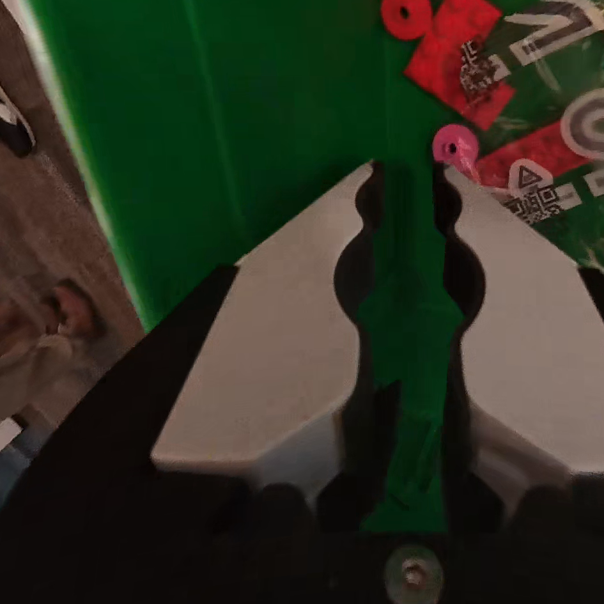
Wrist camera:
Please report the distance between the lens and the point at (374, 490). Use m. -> About 0.166 m.
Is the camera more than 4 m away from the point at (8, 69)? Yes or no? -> No.
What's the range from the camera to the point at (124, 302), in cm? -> About 208.2 cm.
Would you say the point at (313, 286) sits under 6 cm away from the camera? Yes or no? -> No.
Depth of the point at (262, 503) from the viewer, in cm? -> About 6.5 cm.
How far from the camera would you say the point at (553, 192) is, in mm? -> About 147 mm.
